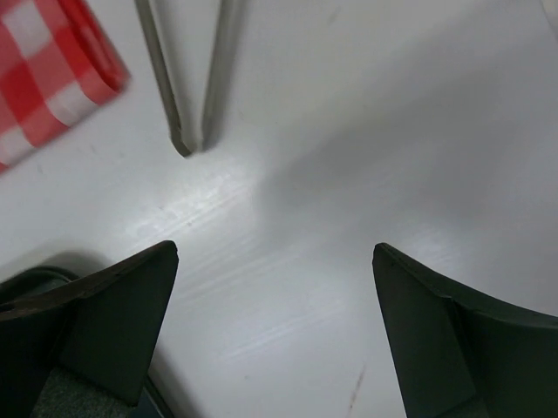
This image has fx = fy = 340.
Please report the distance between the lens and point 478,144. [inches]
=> It's about 8.8 in away.
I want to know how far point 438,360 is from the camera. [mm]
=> 86 mm, roughly.
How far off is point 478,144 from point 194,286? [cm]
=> About 22.5 cm.
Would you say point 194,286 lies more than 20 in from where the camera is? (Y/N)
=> N
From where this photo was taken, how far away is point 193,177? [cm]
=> The depth is 24.5 cm.
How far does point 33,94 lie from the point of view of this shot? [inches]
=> It's roughly 9.1 in from the lens.
